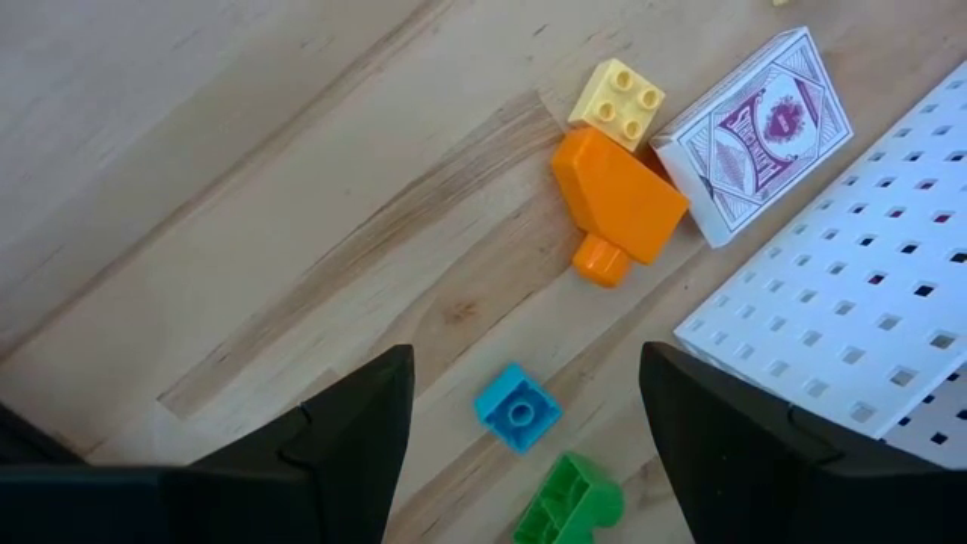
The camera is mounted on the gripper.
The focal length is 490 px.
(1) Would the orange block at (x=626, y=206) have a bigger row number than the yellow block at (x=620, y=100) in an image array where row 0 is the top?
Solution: yes
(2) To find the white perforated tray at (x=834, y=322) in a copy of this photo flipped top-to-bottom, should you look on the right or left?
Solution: right
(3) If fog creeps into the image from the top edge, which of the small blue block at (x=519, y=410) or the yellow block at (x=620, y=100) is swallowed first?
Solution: the yellow block
